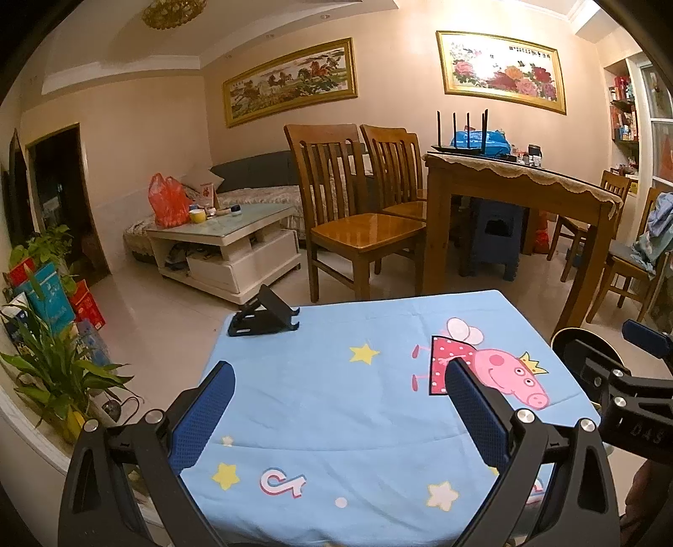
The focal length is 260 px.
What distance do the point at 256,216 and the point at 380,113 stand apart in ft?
5.381

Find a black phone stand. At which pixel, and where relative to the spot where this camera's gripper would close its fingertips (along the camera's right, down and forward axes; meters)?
[262, 318], offset (-0.153, 0.021, 0.376)

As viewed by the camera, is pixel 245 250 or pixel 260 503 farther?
pixel 245 250

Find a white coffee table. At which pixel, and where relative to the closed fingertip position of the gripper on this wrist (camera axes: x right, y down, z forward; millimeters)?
(222, 240), offset (-573, -286, 1043)

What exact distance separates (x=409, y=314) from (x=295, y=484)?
0.368 metres

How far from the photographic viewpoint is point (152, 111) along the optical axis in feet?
6.530

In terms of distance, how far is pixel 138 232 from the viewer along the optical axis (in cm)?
194.7

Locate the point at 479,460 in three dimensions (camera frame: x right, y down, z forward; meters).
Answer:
(0.168, 0.202, 0.223)

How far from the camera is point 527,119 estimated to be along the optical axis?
140.8cm

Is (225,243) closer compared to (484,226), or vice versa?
(225,243)

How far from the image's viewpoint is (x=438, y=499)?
0.196 metres

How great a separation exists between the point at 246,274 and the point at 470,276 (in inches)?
54.79

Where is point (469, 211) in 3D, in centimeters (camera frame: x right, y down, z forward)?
(81.4, -49.3, 140.6)

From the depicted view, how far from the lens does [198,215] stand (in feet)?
4.732

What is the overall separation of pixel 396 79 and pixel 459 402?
2636mm

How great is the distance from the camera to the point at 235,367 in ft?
1.329

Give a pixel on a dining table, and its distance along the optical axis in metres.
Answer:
(517, 188), 0.695 metres

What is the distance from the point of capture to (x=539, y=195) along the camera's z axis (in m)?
0.663

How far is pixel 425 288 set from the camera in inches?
42.33

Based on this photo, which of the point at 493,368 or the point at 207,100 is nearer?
the point at 493,368

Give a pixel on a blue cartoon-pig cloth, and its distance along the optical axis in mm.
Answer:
(337, 400), 341 mm
